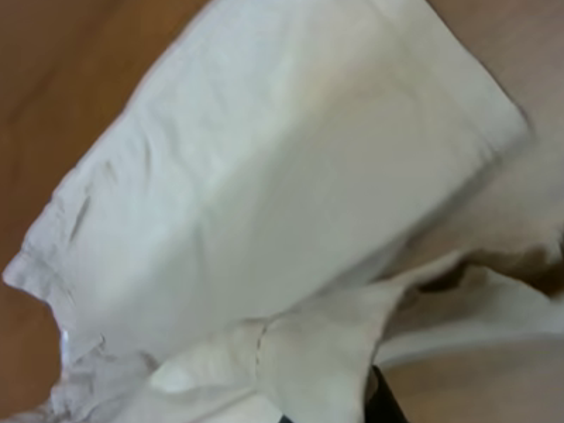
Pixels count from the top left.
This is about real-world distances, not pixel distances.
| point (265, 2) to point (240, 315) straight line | 26 centimetres |
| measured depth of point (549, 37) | 25 centimetres |
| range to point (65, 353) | 55 centimetres |
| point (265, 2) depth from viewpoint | 38 centimetres |
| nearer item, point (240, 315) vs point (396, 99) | Point (396, 99) |
